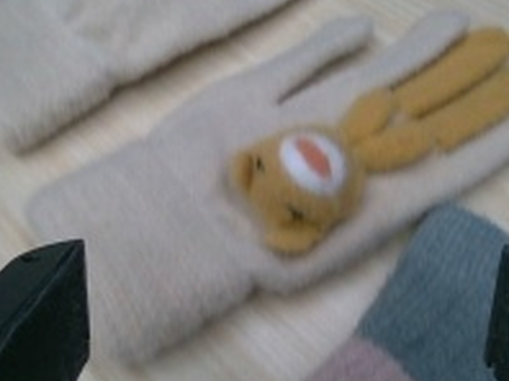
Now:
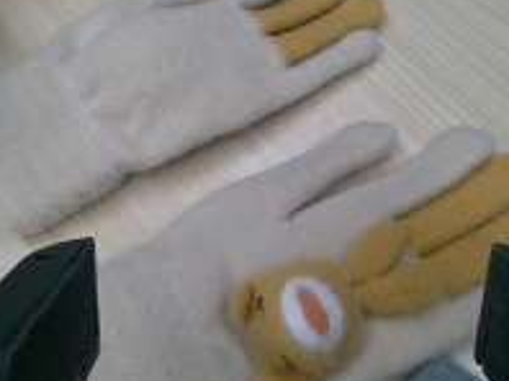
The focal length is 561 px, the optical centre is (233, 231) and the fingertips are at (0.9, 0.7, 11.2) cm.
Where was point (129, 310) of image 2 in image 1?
[130, 190]
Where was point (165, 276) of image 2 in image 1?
[162, 160]
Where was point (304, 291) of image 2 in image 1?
[302, 141]
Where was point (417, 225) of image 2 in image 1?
[405, 94]
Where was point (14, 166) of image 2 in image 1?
[3, 81]
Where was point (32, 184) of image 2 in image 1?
[22, 95]
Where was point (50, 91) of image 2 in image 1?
[32, 17]
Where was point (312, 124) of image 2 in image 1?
[290, 32]
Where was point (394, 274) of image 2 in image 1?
[389, 131]
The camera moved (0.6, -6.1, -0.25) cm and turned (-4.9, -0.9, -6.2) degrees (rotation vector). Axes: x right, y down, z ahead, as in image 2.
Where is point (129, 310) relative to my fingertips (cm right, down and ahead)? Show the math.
Match in image 1: (130, 190)
Lens distortion: small
Corrected for the turn = (130, 190) rotated by (4.9, 0.9, 6.2) degrees = (146, 131)
Parallax in y = 131 - 310 = -179 px
Pixels from centre = 131 - 231 = -100 px
Depth = (focal length · move down - pixels from centre · move ahead) / parallax = (561 · (-6.1) - (-100) · (-0.25)) / (-179) = (-3422.1 - 25) / (-179) = -3447.1 / (-179) = 19.3 cm
Right of the camera = (x - centre x) · depth / focal length = (129 - 233) · 19.3 / 561 = -3.6 cm
Down from the camera = (y - centre y) · depth / focal length = (310 - 231) · 19.3 / 561 = 2.7 cm
From the fingertips = (right, down, depth) - fingertips = (-3.6, 2.7, 19.3) - (0.9, 0.7, 11.2) = (-4.5, 2.0, 8.1) cm
Would the fingertips close on that exact spot? no
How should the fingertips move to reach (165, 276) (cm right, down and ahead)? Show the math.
Match in image 1: (162, 160)
Lens distortion: small
Corrected for the turn = (162, 160) rotated by (4.9, 0.9, 6.2) degrees = (181, 104)
Parallax in y = 104 - 276 = -172 px
Pixels from centre = 104 - 231 = -127 px
Depth = (focal length · move down - pixels from centre · move ahead) / parallax = (561 · (-6.1) - (-127) · (-0.25)) / (-172) = (-3422.1 - 31.75) / (-172) = -3453.85 / (-172) = 20.1 cm
Right of the camera = (x - centre x) · depth / focal length = (165 - 233) · 20.1 / 561 = -2.4 cm
Down from the camera = (y - centre y) · depth / focal length = (276 - 231) · 20.1 / 561 = 1.6 cm
From the fingertips = (right, down, depth) - fingertips = (-2.4, 1.6, 20.1) - (0.9, 0.7, 11.2) = (-3.3, 0.9, 8.9) cm
Would the fingertips close on that exact spot? no
